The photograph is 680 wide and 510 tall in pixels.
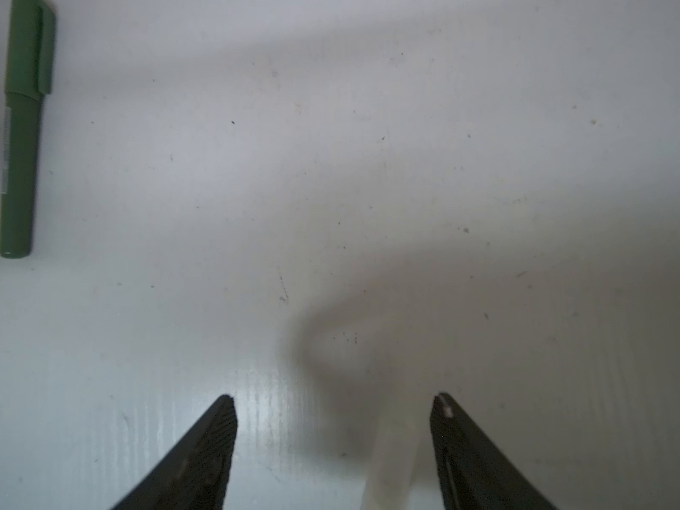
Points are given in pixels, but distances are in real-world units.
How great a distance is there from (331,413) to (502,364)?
74mm

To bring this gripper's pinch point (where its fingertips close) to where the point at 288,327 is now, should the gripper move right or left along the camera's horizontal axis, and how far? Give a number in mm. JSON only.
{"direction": "left", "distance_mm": 21}

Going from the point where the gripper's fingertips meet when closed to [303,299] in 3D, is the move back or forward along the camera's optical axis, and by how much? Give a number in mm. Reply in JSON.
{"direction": "forward", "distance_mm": 34}

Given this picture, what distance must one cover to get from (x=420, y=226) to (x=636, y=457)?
113 mm

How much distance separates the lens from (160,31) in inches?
5.93

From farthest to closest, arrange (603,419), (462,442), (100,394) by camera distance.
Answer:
(100,394) > (603,419) > (462,442)

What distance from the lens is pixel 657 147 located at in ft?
0.396

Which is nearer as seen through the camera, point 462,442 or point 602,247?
point 462,442

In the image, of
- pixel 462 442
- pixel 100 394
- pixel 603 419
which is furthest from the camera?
pixel 100 394

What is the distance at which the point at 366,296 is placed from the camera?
0.128m

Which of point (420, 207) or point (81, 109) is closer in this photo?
point (420, 207)

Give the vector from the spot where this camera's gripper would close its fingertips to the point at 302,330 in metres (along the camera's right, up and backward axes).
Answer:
(-0.014, 0.017, -0.033)

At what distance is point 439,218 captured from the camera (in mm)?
127

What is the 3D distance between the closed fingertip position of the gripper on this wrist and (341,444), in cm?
4.0

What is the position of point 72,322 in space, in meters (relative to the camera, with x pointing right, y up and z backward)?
(-0.136, -0.032, -0.140)

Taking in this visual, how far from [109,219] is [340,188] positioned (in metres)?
0.120

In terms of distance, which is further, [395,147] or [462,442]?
[395,147]

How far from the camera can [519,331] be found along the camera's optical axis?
4.73 inches

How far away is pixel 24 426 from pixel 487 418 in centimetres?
21.8

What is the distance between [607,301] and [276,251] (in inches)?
5.42

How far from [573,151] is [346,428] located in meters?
0.146

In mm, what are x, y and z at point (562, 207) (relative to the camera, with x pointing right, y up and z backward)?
(93, 19, -122)

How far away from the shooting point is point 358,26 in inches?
5.47

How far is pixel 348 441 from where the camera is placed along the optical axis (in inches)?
4.90

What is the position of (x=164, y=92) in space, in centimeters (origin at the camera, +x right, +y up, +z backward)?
(-9.3, 8.0, -14.6)

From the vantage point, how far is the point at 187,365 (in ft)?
0.435

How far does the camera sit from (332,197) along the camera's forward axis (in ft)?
0.434
